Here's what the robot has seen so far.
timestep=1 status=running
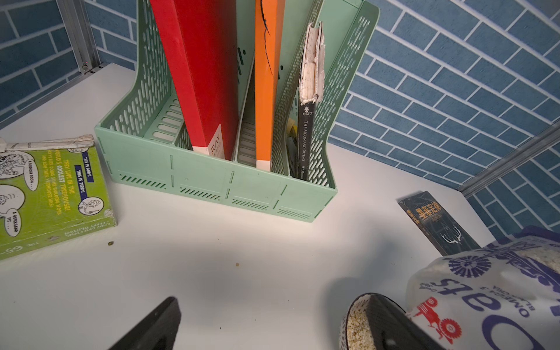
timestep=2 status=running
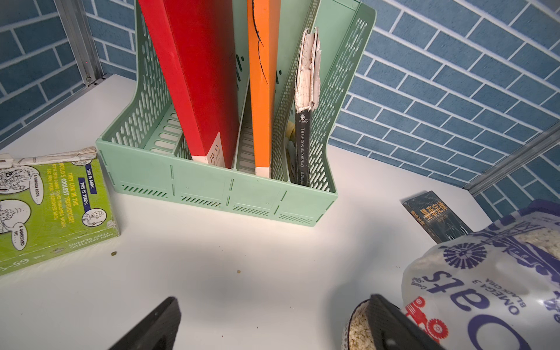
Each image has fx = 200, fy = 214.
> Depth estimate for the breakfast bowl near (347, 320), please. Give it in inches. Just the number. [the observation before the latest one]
8.7
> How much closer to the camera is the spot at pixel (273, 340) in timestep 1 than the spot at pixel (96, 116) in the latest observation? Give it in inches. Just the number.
5.4
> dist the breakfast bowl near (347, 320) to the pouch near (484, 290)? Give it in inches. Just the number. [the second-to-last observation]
4.9
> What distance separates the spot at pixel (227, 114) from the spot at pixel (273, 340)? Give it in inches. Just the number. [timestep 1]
11.9
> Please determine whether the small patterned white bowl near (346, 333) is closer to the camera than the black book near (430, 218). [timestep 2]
Yes.
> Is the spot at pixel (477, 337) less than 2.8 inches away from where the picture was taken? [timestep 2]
No.
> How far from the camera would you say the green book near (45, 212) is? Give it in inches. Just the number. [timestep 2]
8.8
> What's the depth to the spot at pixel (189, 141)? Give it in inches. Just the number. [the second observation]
9.4
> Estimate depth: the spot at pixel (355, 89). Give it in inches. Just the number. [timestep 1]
19.0
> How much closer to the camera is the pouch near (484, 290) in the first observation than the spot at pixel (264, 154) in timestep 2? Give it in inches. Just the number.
3.7
